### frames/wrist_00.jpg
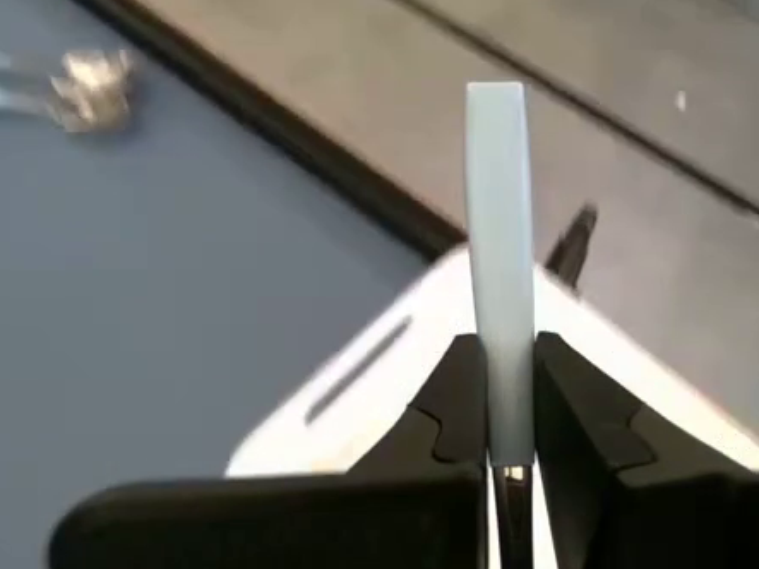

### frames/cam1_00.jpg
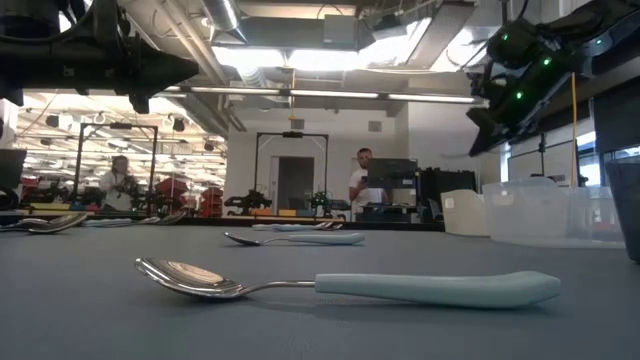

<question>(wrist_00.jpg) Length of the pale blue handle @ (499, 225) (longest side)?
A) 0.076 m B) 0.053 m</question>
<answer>A</answer>
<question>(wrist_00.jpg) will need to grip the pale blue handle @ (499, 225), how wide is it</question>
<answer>0.012 m</answer>
